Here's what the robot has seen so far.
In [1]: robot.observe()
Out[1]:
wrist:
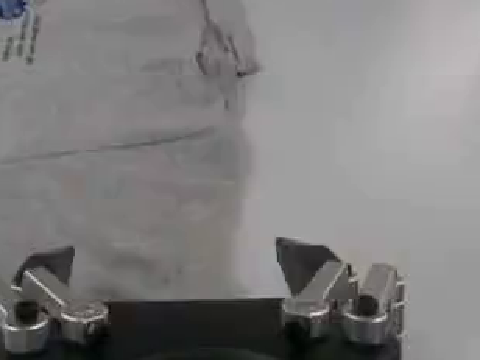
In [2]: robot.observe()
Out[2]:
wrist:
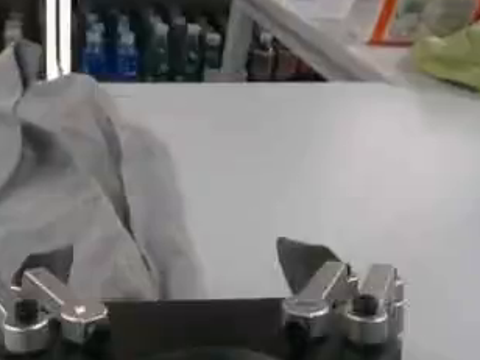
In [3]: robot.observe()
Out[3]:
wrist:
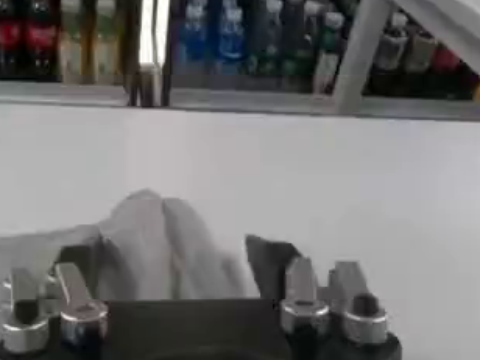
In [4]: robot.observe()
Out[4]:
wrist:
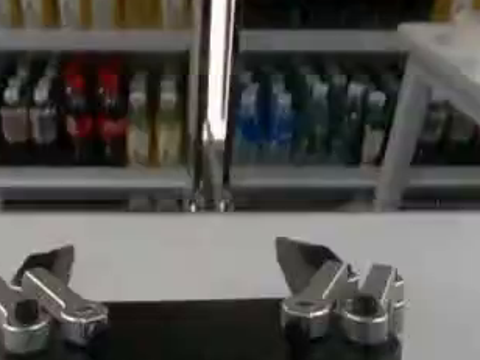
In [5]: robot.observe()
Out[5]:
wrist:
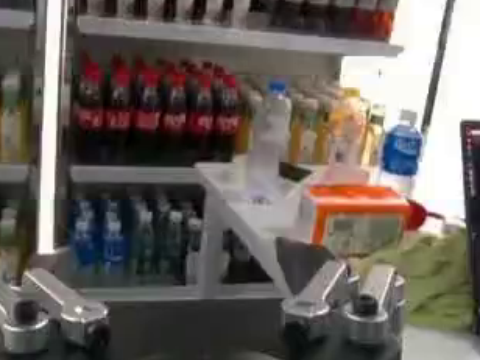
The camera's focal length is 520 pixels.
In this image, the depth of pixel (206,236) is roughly 119.3 cm.
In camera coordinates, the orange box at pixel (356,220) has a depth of 77.7 cm.
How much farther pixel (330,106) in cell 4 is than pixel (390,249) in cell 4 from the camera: 81.0 cm.
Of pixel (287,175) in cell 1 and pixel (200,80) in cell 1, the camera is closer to pixel (287,175) in cell 1.
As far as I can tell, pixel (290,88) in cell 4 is 115.7 cm from the camera.
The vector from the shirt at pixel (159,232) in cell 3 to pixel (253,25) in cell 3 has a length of 91.1 cm.
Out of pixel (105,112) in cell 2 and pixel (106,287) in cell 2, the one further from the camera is pixel (105,112) in cell 2.
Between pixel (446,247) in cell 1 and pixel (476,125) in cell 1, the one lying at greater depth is pixel (476,125) in cell 1.
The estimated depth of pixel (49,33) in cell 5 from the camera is 99.7 cm.
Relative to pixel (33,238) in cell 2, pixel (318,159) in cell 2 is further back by 13.8 cm.
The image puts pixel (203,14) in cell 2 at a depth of 135.7 cm.
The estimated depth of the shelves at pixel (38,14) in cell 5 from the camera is 98.1 cm.
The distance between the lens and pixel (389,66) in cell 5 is 182.6 cm.
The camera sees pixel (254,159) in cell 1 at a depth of 31.6 cm.
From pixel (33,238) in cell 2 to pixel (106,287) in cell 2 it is 5.3 cm.
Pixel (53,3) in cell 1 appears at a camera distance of 45.6 cm.
